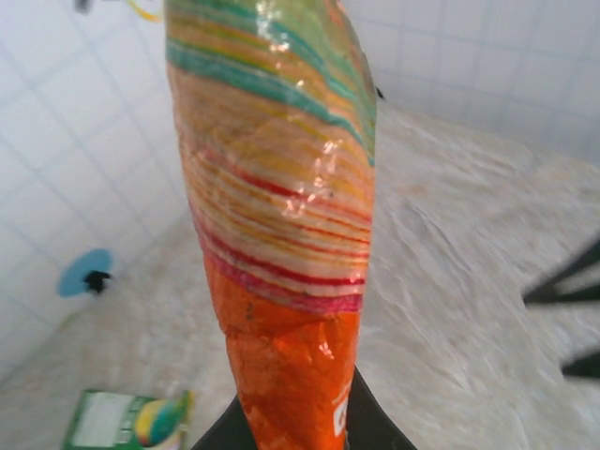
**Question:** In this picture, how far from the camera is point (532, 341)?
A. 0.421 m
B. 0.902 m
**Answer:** A. 0.421 m

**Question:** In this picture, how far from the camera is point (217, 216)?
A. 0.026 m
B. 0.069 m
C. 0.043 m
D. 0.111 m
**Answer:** B. 0.069 m

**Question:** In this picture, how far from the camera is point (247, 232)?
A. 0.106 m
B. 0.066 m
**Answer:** B. 0.066 m

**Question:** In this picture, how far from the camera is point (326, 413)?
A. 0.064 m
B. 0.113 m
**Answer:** A. 0.064 m

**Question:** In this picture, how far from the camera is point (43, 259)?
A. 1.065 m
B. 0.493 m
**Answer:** B. 0.493 m

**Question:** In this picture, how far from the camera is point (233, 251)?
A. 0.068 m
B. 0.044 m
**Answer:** A. 0.068 m

